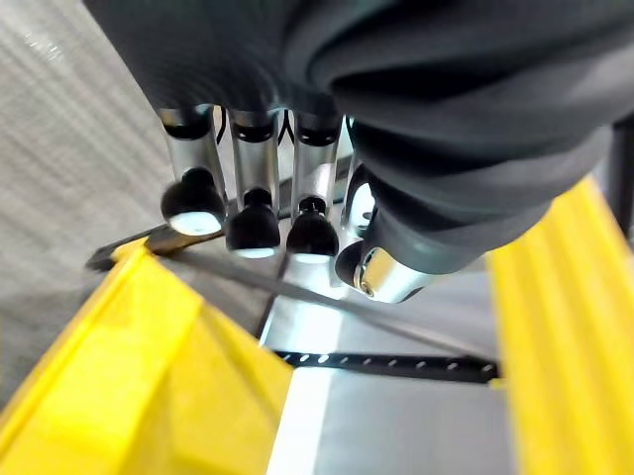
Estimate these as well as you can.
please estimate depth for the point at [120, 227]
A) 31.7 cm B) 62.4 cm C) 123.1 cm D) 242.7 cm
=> B) 62.4 cm
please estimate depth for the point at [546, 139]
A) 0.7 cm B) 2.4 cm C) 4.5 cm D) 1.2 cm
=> C) 4.5 cm
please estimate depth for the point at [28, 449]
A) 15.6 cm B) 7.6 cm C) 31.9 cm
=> C) 31.9 cm
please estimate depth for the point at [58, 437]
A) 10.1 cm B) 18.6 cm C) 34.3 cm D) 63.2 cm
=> C) 34.3 cm
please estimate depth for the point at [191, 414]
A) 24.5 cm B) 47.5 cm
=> B) 47.5 cm
